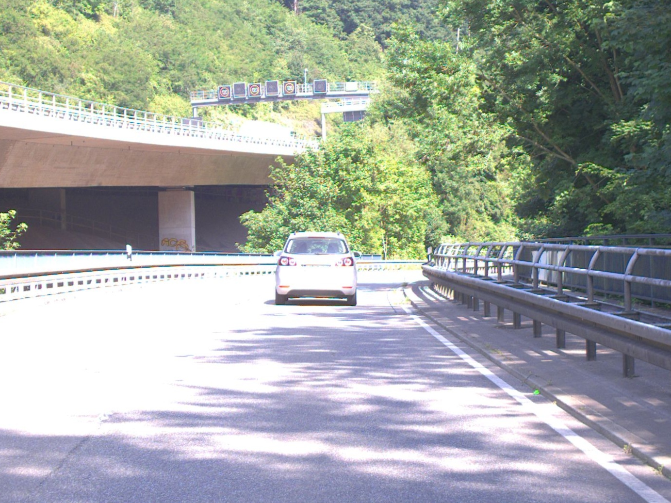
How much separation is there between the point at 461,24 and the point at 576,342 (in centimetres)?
2702

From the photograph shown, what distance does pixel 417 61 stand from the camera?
4536 centimetres

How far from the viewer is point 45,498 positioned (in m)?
9.31

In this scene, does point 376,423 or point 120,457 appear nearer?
point 120,457

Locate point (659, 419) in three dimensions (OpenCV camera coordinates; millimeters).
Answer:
(2433, 1253, 12512)

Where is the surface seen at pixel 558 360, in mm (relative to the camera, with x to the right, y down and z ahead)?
(2394, 1162, 17911)

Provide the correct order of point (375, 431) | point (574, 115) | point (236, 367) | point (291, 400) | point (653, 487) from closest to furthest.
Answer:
point (653, 487), point (375, 431), point (291, 400), point (236, 367), point (574, 115)

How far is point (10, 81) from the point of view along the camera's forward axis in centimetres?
6527

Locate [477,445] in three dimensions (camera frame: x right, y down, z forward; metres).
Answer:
(0.99, 1.35, 11.62)

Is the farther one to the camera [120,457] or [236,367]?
[236,367]

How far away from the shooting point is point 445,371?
58.0ft

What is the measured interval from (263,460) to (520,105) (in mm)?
35723

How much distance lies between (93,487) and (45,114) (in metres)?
61.6

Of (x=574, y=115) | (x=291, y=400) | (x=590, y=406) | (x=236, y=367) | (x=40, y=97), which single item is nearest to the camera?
(x=590, y=406)

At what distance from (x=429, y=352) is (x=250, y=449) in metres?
9.10

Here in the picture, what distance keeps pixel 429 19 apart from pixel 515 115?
11.7 feet

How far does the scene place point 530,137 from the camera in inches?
1846

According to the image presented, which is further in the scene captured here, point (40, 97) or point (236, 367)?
point (40, 97)

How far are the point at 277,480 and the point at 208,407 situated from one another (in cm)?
398

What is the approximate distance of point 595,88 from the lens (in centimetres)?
4652

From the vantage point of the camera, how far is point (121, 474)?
1021 centimetres

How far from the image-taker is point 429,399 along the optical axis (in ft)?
48.5

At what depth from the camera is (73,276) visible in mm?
38462
